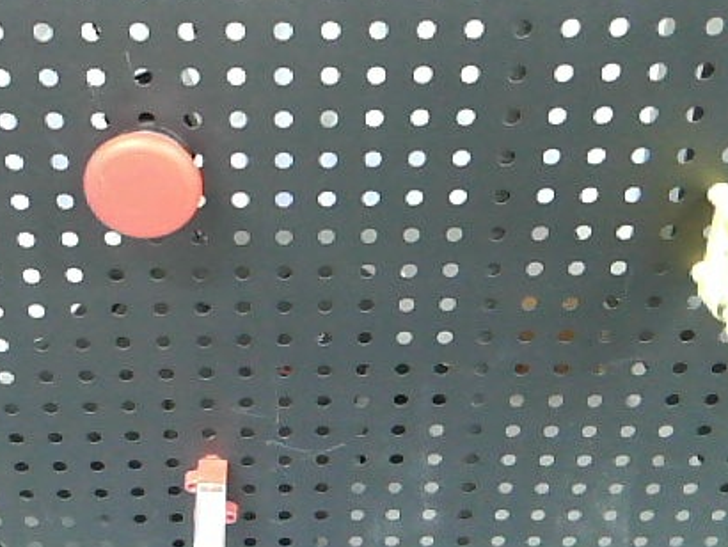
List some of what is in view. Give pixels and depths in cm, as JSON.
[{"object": "black perforated pegboard panel", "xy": [460, 66], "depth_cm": 29.4}]
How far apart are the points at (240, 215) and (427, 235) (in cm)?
6.9
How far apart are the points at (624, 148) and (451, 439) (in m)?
0.142
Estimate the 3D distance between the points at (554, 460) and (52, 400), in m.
0.213
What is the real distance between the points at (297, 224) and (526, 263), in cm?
8.8
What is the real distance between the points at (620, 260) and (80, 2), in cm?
21.8
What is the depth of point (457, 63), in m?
0.293
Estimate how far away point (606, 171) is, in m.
0.315
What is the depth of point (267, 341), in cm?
34.4
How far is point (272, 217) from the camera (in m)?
0.320
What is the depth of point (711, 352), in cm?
35.1
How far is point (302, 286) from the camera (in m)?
0.333
